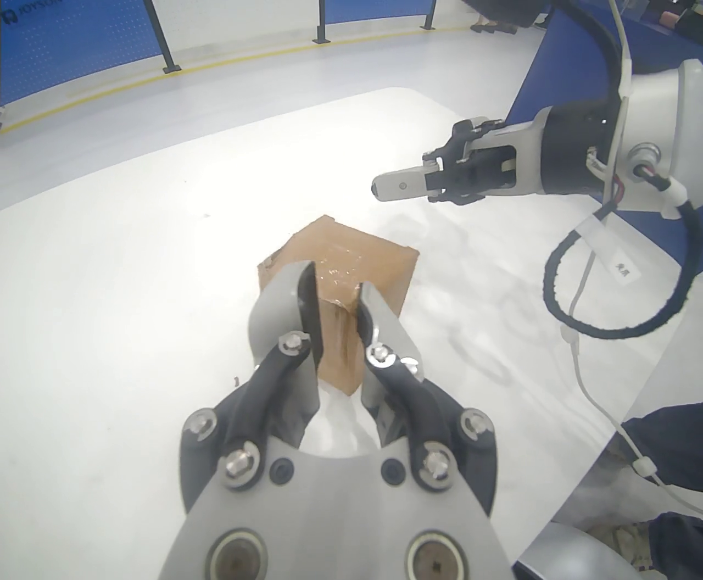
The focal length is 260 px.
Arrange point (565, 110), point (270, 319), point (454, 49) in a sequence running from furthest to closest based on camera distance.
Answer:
point (454, 49)
point (565, 110)
point (270, 319)

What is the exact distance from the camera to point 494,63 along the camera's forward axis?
2.371m

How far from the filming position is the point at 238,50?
2.229m

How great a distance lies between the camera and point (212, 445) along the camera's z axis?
68mm

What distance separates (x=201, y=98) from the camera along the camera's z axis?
1881 millimetres

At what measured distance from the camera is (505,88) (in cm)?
207.4

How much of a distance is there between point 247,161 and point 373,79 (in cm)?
231.9

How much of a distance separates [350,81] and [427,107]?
205.9cm

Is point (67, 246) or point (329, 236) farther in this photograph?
point (67, 246)

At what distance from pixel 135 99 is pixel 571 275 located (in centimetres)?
285.5

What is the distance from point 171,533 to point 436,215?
1.255ft

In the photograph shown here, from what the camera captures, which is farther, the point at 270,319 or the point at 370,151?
the point at 370,151

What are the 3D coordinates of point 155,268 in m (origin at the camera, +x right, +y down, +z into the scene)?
(-0.197, -0.023, 0.272)

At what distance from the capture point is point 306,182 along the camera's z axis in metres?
0.353

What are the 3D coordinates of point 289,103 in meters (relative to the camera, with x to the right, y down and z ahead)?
(-0.372, -1.337, 1.847)

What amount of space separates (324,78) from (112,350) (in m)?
2.562

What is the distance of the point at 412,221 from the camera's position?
0.319m

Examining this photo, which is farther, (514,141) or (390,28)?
(390,28)

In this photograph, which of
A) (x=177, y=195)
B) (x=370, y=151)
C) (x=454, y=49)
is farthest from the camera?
(x=454, y=49)

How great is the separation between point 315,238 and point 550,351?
0.782 feet

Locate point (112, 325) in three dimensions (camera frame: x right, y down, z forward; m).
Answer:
(-0.214, 0.034, 0.237)

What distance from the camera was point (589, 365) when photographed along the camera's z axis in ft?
0.753

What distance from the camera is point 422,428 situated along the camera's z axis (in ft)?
0.223
